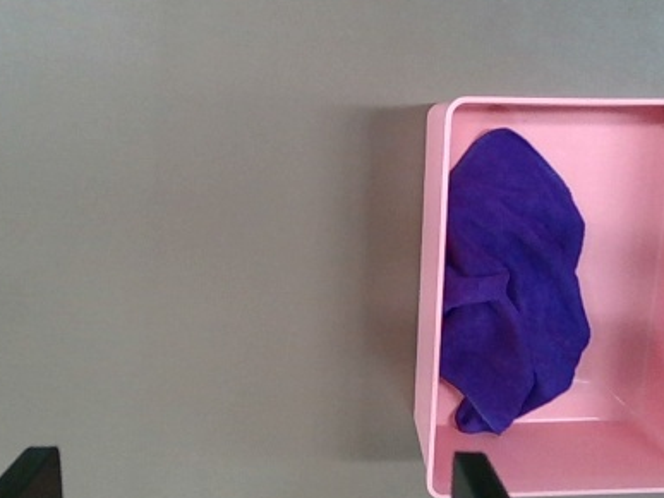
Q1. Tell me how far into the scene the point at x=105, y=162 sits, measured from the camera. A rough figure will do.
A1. 0.55 meters.

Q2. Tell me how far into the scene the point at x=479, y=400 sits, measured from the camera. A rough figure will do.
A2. 0.61 meters.

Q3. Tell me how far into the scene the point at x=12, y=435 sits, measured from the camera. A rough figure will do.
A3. 0.61 meters.

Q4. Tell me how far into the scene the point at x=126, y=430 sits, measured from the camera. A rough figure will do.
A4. 0.62 meters.

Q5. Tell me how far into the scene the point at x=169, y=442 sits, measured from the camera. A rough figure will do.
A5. 0.63 meters.

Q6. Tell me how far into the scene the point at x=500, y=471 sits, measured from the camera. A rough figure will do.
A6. 0.57 meters.

